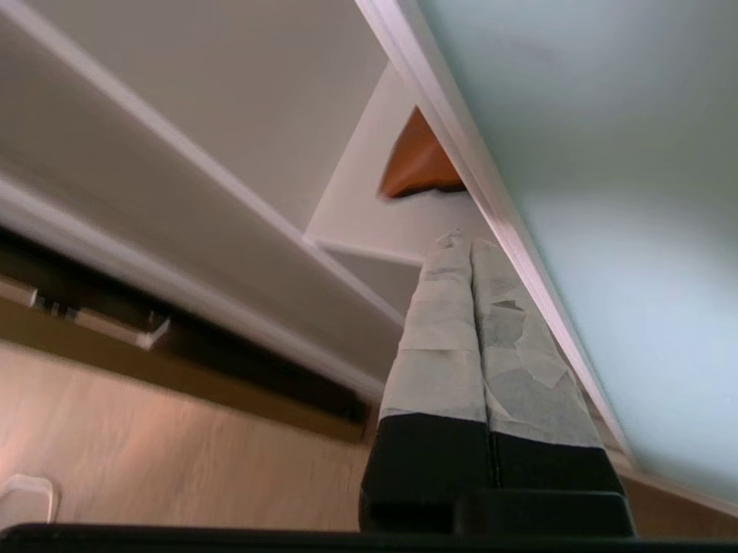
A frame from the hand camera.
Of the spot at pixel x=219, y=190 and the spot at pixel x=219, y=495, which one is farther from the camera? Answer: spot at pixel x=219, y=495
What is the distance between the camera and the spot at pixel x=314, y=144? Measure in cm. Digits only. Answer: 59.8
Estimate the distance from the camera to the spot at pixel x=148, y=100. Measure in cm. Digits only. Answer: 44.9
